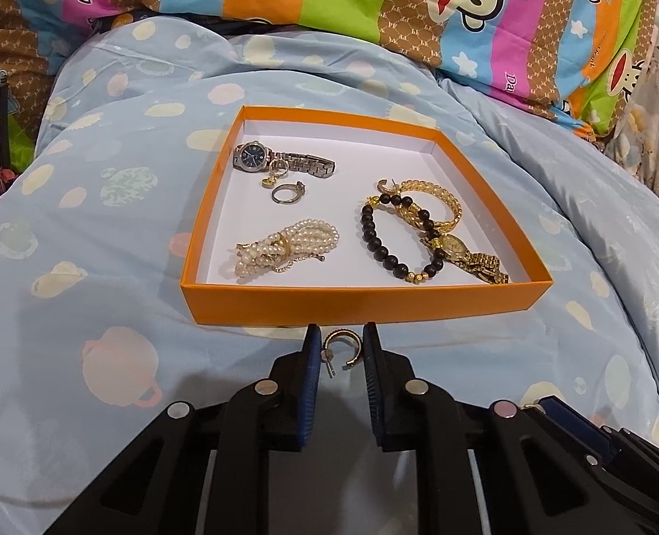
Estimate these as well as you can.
| depth at the spot at (x=214, y=394) | 4 in |
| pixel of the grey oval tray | No grey oval tray visible |
| silver watch (x, y) | (x=264, y=159) |
| distance between the orange tray at (x=364, y=301) and the spot at (x=504, y=38) | 28 in |
| gold watch pixel | (x=468, y=256) |
